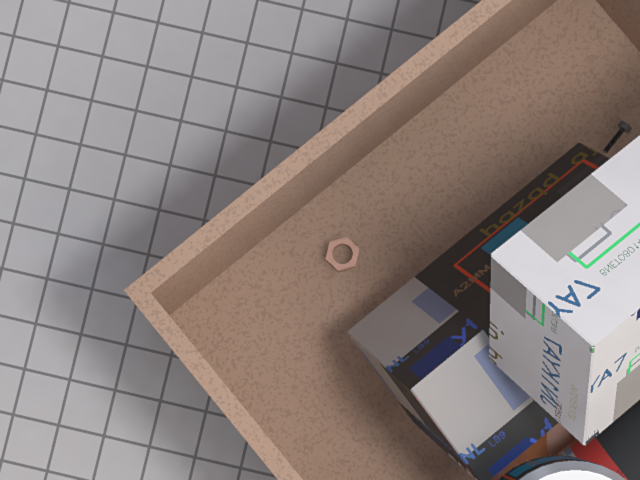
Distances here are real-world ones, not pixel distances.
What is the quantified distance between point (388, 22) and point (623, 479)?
29.4 cm

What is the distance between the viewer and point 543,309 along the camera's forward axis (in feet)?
3.399

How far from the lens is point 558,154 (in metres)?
1.255

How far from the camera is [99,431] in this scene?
4.075ft

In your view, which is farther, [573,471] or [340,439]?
[340,439]

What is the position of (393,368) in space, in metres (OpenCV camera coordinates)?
(0.035, 0.062, 1.141)

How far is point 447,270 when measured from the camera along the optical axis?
1186 millimetres

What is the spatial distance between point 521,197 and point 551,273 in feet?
0.544

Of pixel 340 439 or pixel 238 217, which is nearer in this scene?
pixel 238 217

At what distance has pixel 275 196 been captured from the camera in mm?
1149

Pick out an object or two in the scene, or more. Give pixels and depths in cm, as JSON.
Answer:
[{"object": "bolt", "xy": [622, 129], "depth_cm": 125.1}]

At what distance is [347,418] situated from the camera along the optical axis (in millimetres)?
1238

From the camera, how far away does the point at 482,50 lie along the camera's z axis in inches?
48.24

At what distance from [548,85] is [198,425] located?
0.258m

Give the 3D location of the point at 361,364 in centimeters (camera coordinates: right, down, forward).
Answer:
(2.2, 6.5, 124.2)

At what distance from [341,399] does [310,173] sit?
5.44 inches

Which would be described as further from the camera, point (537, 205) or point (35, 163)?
point (35, 163)

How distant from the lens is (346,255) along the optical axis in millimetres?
1249
